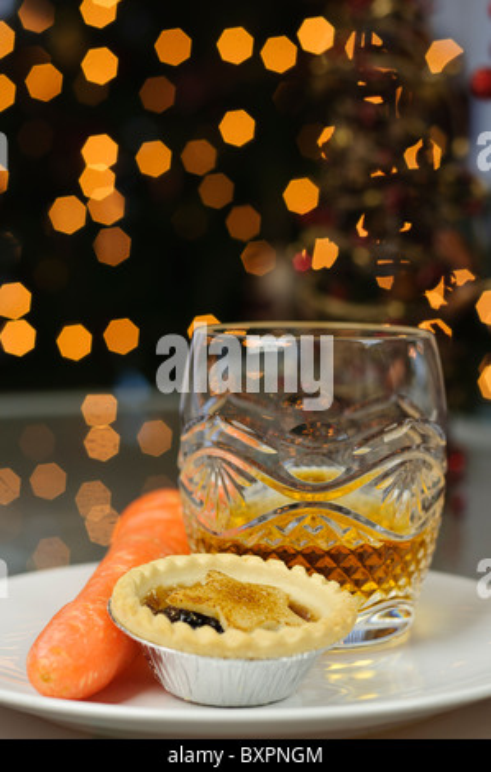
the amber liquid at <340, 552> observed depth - 45 cm
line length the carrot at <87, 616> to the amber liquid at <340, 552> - 9 cm
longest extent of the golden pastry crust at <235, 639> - 7 cm
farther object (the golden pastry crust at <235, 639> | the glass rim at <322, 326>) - The glass rim
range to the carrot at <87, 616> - 40 cm
